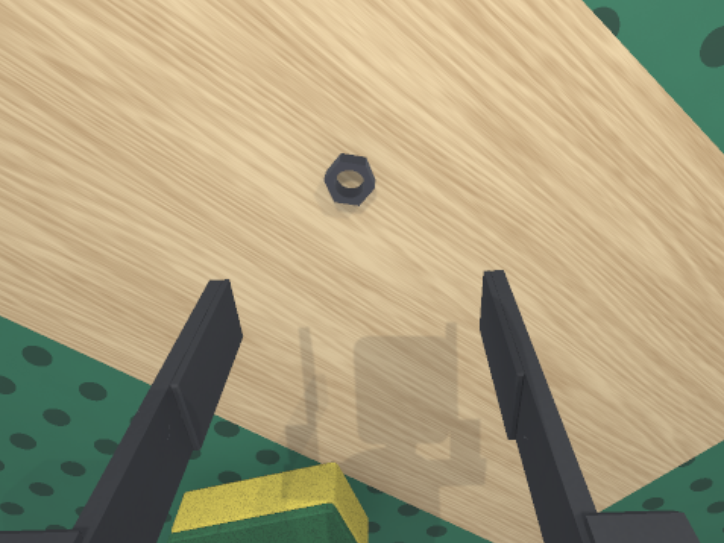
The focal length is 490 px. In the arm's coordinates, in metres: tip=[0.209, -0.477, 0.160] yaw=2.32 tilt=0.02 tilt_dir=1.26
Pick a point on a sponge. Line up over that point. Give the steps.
Sponge: at (272, 530)
Spot straight below the gripper: (366, 171)
Gap right in the picture: about -0.070 m
Gap up in the picture: about -0.225 m
Picture right, in the arm's axes = (cos(yaw), sin(yaw)) = (cos(2.32), sin(2.32)) = (-0.681, 0.732)
Picture up, in the arm's axes = (-sin(yaw), cos(yaw)) = (-0.732, -0.681)
Move = gap right * picture right + gap up * picture up = -0.070 * (-0.681, 0.732) + (-0.225) * (-0.732, -0.681) = (0.212, 0.102) m
New position = tip + move = (0.209, -0.477) + (0.212, 0.102) = (0.421, -0.375) m
Length of the move = sqrt(0.212^2 + 0.102^2) = 0.235 m
Lined up before the move (within 0.02 m)? 0.235 >= 0.02, so no
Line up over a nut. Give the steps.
Nut: at (343, 191)
Spot straight below the gripper: (366, 171)
Gap right in the picture: about -0.011 m
Gap up in the picture: about -0.012 m
Picture right, in the arm's axes = (cos(yaw), sin(yaw)) = (cos(2.32), sin(2.32)) = (-0.681, 0.732)
Picture up, in the arm's axes = (-sin(yaw), cos(yaw)) = (-0.732, -0.681)
Move = gap right * picture right + gap up * picture up = -0.011 * (-0.681, 0.732) + (-0.012) * (-0.732, -0.681) = (0.016, 0.000) m
New position = tip + move = (0.209, -0.477) + (0.016, 0.000) = (0.225, -0.477) m
Length of the move = sqrt(0.016^2 + 0.000^2) = 0.016 m
Lined up before the move (within 0.02 m)? 0.016 < 0.02, so yes
